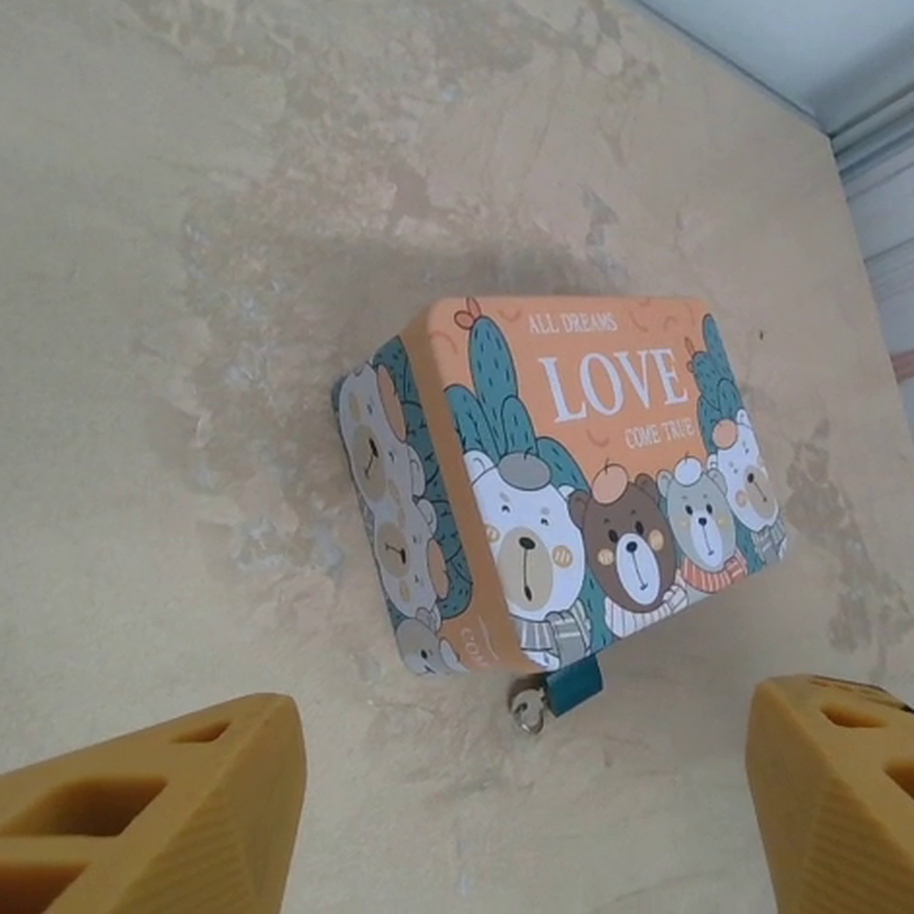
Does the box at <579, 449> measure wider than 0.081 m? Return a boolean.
True
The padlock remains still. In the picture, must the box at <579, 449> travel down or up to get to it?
Down.
